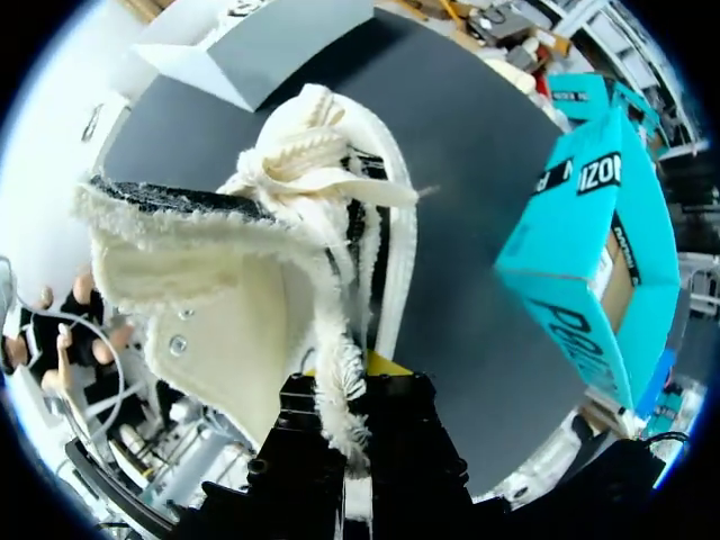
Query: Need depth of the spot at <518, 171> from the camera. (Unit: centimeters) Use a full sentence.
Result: The z-distance from the camera to the spot at <518, 171> is 26.0 cm.
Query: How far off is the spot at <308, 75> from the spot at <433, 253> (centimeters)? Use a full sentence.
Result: Measured point to point, the spot at <433, 253> and the spot at <308, 75> are 30.6 cm apart.
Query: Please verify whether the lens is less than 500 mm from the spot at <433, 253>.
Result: Yes.
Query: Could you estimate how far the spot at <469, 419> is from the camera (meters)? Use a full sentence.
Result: Relative to the camera, the spot at <469, 419> sits at a depth of 0.278 m.
